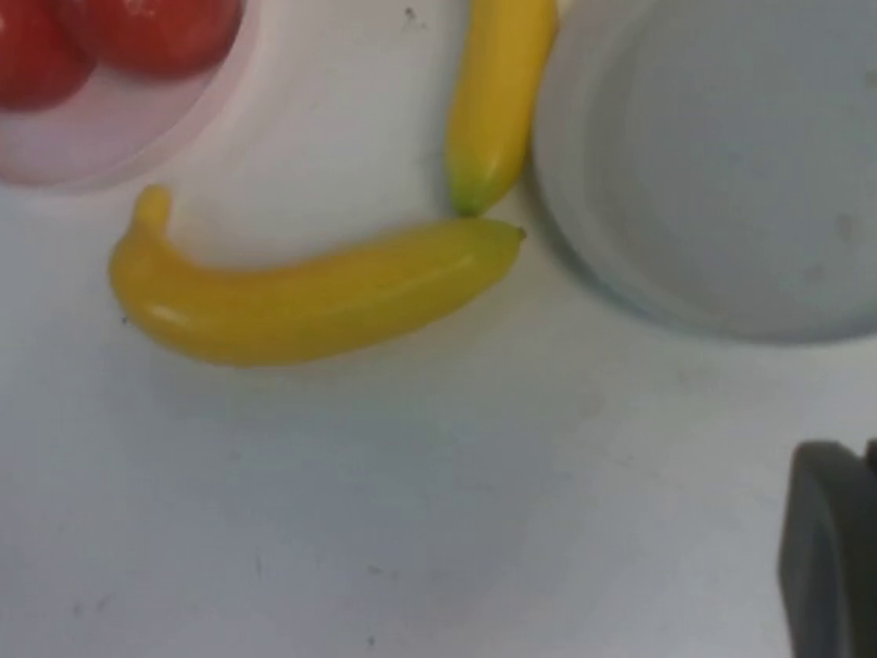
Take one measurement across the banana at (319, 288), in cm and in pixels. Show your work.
Real size ~ 14.6 cm
Opposite edges: (109, 267), (465, 303)
Size in pixels = sqrt((465 - 109)**2 + (303 - 267)**2) = 358 px
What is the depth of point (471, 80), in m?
0.369
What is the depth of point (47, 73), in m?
0.425
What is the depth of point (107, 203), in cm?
42.3
